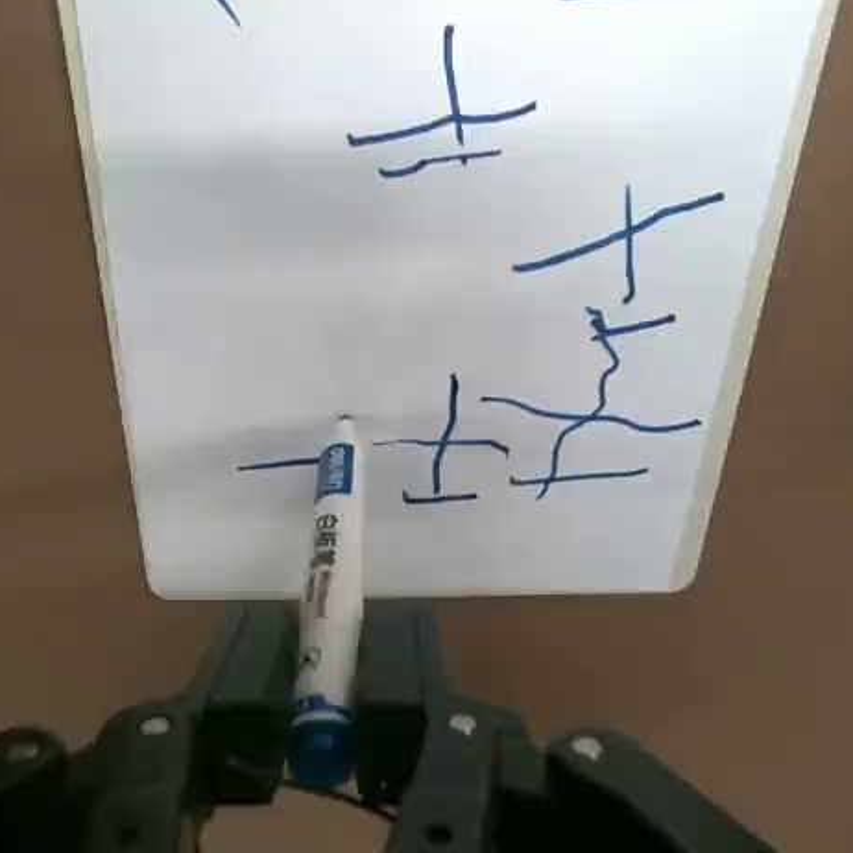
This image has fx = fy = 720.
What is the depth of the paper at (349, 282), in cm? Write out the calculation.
Physical size ~ 21.9 cm
Endpoints: (104, 282), (765, 282)
Size in pixels = 765 - 104 = 661 px
Distance = focal length * physical size / size in pixels = 720 * 21.9 / 661 = 23.9 cm
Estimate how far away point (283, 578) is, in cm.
28.5
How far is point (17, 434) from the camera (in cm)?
25.6
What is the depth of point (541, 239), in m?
0.23
